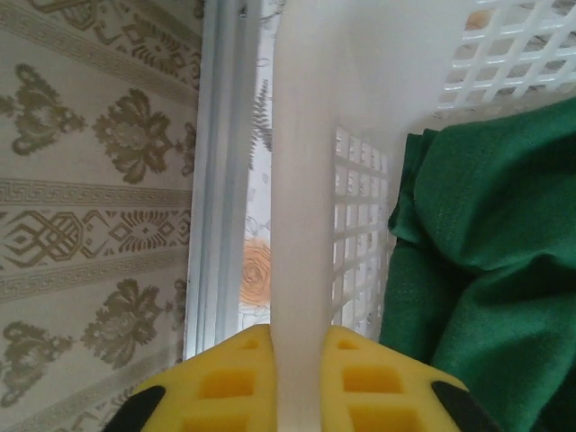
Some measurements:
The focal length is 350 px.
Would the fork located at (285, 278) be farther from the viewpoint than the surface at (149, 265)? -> I can't see the fork here.
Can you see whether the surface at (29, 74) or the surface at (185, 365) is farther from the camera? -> The surface at (29, 74) is farther.
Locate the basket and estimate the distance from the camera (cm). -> (301, 180), 8 centimetres
